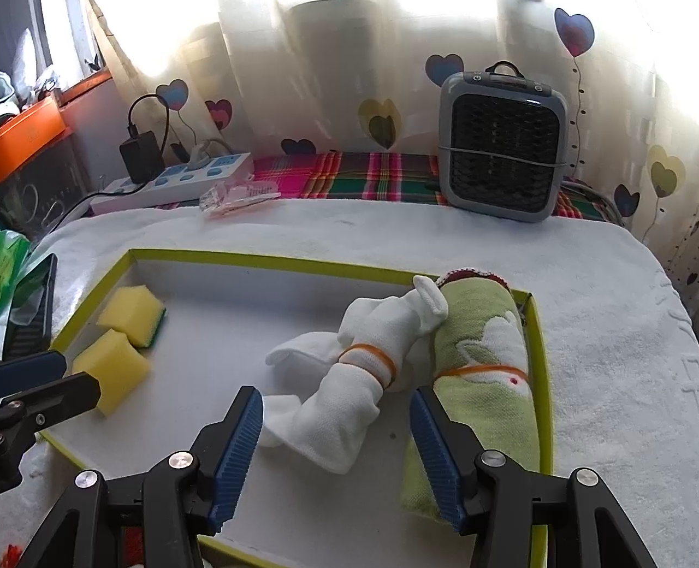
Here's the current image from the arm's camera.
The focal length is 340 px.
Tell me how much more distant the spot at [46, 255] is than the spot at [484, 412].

By about 186 millimeters.

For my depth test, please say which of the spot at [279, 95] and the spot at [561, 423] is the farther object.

My answer is the spot at [279, 95].

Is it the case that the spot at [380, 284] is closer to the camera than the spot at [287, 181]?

Yes

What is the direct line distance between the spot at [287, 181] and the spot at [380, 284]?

248 millimeters or so.

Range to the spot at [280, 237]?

Roughly 260 millimeters.

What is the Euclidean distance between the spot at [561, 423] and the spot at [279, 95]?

Around 424 millimeters, point to point.

